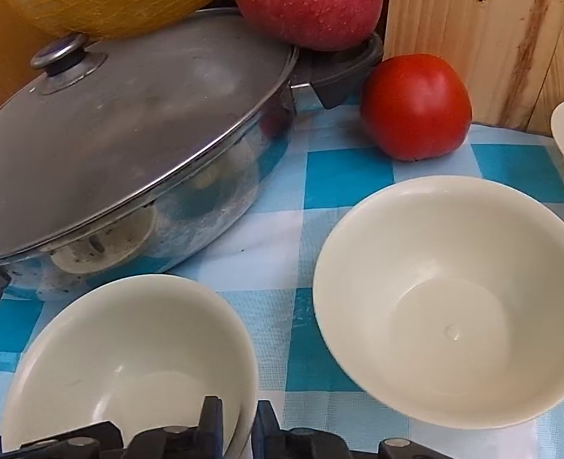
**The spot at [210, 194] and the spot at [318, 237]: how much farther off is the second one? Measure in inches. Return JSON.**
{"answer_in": 1.5}

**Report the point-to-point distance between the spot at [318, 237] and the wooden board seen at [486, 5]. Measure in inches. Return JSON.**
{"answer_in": 7.2}

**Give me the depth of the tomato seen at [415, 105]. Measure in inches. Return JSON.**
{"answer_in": 9.3}

